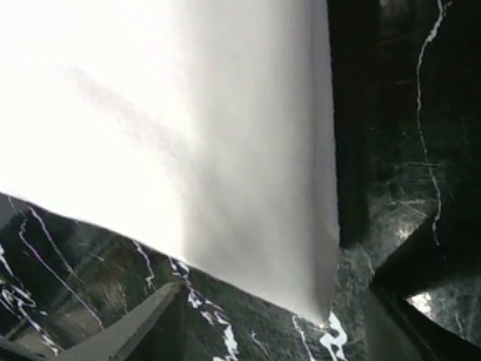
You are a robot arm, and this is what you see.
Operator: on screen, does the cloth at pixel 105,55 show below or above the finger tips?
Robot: The cloth at pixel 105,55 appears above the finger tips in the photo.
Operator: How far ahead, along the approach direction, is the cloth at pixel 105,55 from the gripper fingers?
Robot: Around 24 millimetres to go.
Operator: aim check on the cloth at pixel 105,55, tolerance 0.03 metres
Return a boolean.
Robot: False
